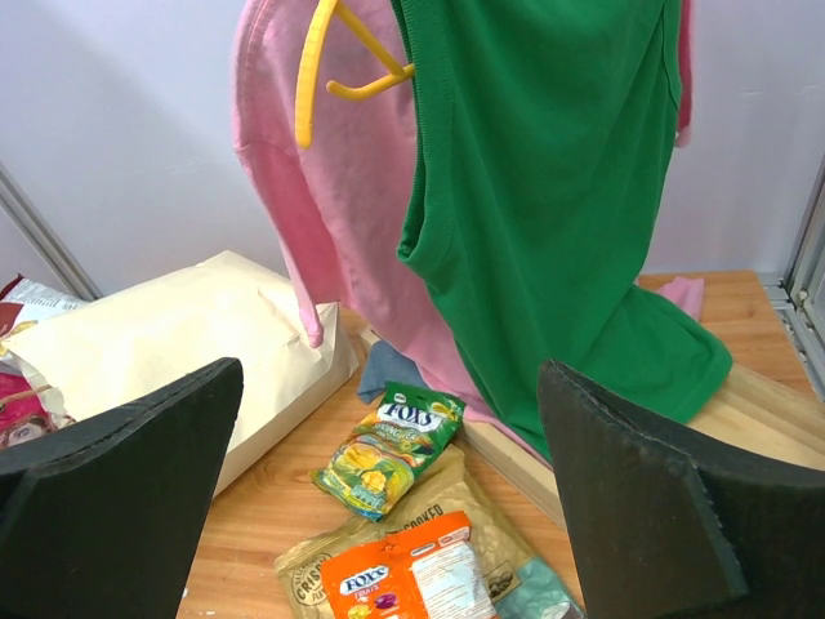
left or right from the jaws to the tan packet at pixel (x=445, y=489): Right
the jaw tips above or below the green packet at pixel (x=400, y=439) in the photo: Above
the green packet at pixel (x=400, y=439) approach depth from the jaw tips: 15 cm
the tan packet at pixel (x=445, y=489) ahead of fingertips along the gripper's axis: 10 cm
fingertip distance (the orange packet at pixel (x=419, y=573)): 33 cm
